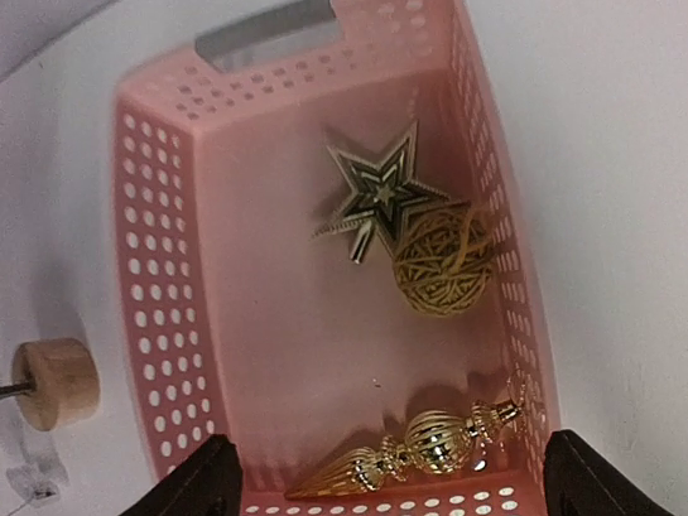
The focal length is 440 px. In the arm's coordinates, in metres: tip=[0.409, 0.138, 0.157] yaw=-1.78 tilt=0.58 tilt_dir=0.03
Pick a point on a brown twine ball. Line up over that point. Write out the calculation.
Brown twine ball: pixel (442, 261)
Going straight down, the gripper lands at: (435, 355)
Gap right in the picture: about 0.008 m
Gap up in the picture: about 0.053 m
Picture right, in the arm's axes = (cos(yaw), sin(yaw)) = (cos(-1.78), sin(-1.78)) = (-0.208, -0.978)
Picture up, in the arm's axes = (-sin(yaw), cos(yaw)) = (0.978, -0.208)
Move = gap right * picture right + gap up * picture up = 0.008 * (-0.208, -0.978) + 0.053 * (0.978, -0.208) = (0.050, -0.019) m
New position = tip + move = (0.409, 0.138) + (0.050, -0.019) = (0.459, 0.119) m
Distance to move = sqrt(0.050^2 + (-0.019)^2) = 0.053 m
Lined up before the move (within 0.02 m)? 0.053 >= 0.02, so no
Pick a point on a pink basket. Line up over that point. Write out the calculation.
Pink basket: pixel (279, 346)
Going straight down, the gripper lands at: (435, 355)
Gap right in the picture: about -0.098 m
Gap up in the picture: about 0.004 m
Picture right, in the arm's axes = (cos(yaw), sin(yaw)) = (cos(-1.78), sin(-1.78)) = (-0.208, -0.978)
Picture up, in the arm's axes = (-sin(yaw), cos(yaw)) = (0.978, -0.208)
Move = gap right * picture right + gap up * picture up = -0.098 * (-0.208, -0.978) + 0.004 * (0.978, -0.208) = (0.024, 0.095) m
New position = tip + move = (0.409, 0.138) + (0.024, 0.095) = (0.433, 0.233) m
Distance to move = sqrt(0.024^2 + 0.095^2) = 0.098 m
Lined up before the move (within 0.02 m)? 0.098 >= 0.02, so no
